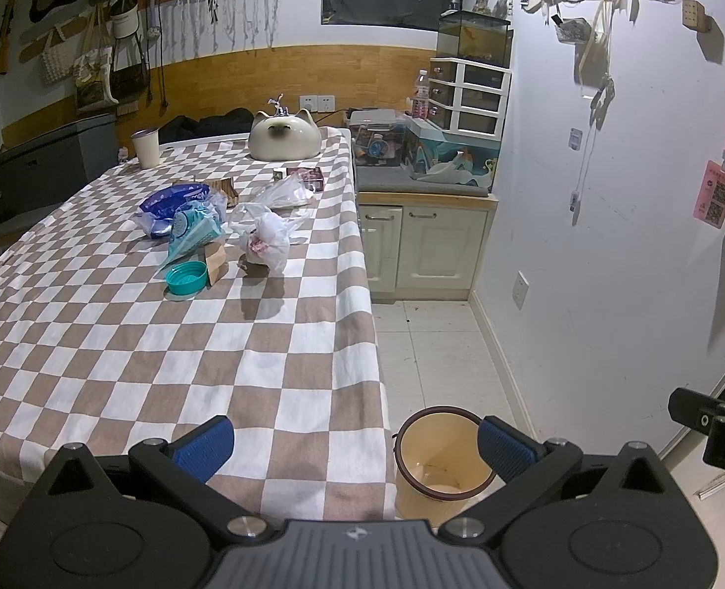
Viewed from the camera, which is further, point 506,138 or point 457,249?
point 457,249

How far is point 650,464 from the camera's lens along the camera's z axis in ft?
0.219

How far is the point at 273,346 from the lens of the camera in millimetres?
315

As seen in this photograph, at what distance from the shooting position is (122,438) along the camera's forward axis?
0.728 ft

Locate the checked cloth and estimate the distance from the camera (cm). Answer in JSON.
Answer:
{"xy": [159, 368], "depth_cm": 28.5}

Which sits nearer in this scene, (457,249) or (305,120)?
(305,120)

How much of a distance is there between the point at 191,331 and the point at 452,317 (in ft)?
4.491

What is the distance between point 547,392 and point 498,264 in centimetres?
56.2

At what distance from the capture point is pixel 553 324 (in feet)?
3.179

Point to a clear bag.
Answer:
(285, 194)

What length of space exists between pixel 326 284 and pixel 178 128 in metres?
1.414

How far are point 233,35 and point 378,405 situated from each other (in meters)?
1.885

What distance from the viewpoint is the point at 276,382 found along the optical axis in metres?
0.281

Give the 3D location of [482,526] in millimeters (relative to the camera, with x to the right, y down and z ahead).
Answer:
(24, 44, 58)

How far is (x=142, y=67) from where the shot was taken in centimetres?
136.8

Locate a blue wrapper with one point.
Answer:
[171, 209]

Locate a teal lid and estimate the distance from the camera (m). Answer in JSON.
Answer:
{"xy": [187, 278], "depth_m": 0.394}

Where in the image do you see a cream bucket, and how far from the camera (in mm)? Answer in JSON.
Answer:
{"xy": [443, 462], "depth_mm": 965}

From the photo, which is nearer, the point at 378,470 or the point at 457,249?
the point at 378,470

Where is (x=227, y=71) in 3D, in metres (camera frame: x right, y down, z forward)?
(-0.651, -1.122, 1.497)

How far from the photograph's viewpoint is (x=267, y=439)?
0.236m

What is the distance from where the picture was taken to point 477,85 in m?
1.136

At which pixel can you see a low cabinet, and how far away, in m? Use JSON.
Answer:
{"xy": [426, 246], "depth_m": 1.489}
